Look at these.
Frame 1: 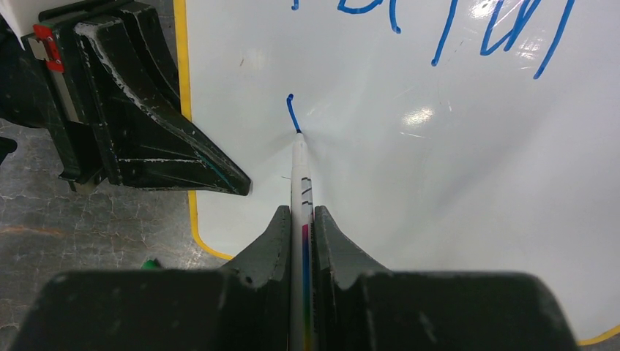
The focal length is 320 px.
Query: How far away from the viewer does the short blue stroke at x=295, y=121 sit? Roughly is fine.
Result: Close to 18 cm.
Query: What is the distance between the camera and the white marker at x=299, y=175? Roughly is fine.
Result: Somewhere near 15 cm.
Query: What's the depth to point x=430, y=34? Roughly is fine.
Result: Somewhere near 14 cm.
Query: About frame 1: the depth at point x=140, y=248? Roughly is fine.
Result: It's about 29 cm away.
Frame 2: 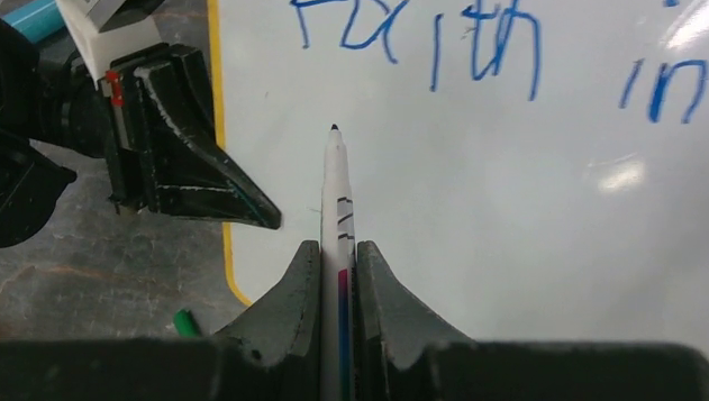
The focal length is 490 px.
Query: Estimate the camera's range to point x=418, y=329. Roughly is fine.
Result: That's 8 cm.
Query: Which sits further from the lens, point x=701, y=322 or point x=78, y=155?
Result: Point x=78, y=155, by depth.
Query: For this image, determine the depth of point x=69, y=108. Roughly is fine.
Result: That's 30 cm.
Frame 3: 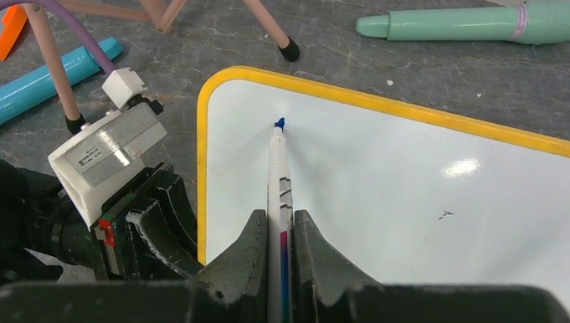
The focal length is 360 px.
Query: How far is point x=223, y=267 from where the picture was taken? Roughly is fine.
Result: 9 cm.
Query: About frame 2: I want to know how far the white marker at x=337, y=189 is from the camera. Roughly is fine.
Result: Roughly 15 cm from the viewpoint.
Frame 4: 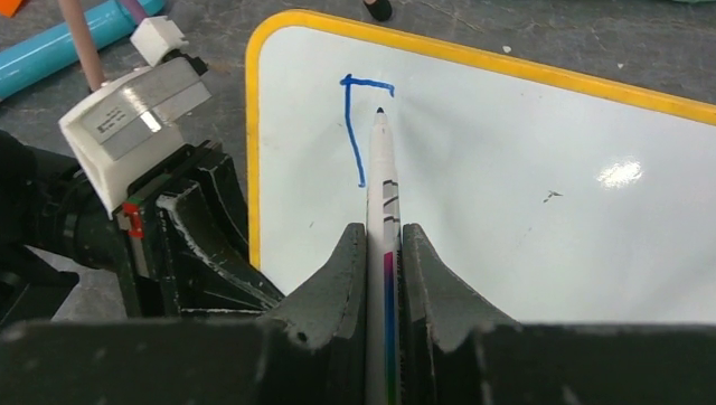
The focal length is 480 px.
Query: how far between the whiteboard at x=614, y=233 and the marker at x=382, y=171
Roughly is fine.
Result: It comes to 11 cm.
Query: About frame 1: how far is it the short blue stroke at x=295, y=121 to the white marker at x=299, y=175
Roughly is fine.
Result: roughly 4 cm
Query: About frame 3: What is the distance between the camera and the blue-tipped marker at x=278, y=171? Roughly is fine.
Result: Somewhere near 15 cm.
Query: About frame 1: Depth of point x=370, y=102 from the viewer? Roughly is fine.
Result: Its depth is about 16 cm.
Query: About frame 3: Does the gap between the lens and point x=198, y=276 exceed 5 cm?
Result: yes
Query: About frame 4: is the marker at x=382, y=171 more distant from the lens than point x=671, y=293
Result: no
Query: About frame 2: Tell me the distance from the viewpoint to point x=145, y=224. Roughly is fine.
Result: About 42 cm from the camera.
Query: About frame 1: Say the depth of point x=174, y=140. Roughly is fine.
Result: Roughly 19 cm.
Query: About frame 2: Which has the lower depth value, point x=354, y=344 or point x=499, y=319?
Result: It's point x=354, y=344.
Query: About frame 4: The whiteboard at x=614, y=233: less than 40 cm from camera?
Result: yes
